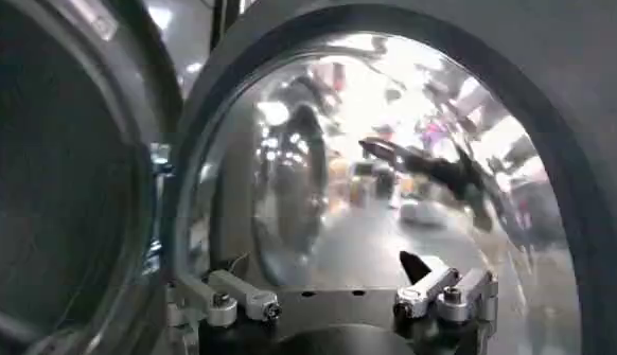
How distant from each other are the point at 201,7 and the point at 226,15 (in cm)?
12.0

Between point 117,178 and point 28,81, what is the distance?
0.460ft

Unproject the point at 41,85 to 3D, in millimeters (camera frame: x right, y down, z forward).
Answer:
(-278, -96, 366)

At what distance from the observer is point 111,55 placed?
39.5 centimetres

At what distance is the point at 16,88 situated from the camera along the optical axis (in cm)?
35.8

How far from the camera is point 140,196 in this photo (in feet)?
1.53

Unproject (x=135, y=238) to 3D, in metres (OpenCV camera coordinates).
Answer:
(-0.232, 0.083, 0.470)

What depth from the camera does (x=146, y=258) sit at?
0.48 m

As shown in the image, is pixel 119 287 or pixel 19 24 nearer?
pixel 19 24

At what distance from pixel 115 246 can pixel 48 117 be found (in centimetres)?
17.9

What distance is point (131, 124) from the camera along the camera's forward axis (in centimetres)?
43.5

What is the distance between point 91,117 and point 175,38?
0.482ft

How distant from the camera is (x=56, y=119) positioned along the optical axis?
0.39 metres

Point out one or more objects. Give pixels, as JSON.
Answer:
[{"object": "drum", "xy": [47, 192]}]

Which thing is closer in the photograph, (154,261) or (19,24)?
(19,24)

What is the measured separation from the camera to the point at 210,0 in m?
0.52

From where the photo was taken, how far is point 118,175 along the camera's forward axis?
17.57 inches
